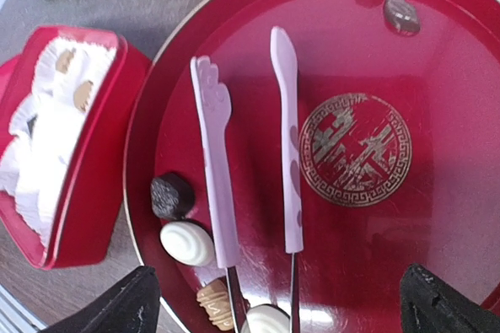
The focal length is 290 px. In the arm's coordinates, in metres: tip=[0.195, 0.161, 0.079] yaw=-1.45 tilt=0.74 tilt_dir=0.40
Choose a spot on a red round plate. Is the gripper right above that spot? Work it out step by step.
Red round plate: pixel (439, 100)
Where the gripper would land: (307, 259)
Offset right in the picture ~ 0.089 m
Offset up in the picture ~ 0.090 m
Picture right, in the arm's axes = (cos(yaw), sin(yaw)) = (cos(-1.45), sin(-1.45)) = (0.121, -0.993)
Picture up, in the arm's axes = (-sin(yaw), cos(yaw)) = (0.993, 0.121)
Move = offset right * picture right + offset up * picture up = 0.089 * (0.121, -0.993) + 0.090 * (0.993, 0.121) = (0.100, -0.077) m
Target = tip + move = (0.195, 0.161) + (0.100, -0.077) = (0.295, 0.084) m
Length of the move = sqrt(0.100**2 + (-0.077)**2) = 0.126 m
Lined up (within 0.02 m)? 0.126 >= 0.02, so no
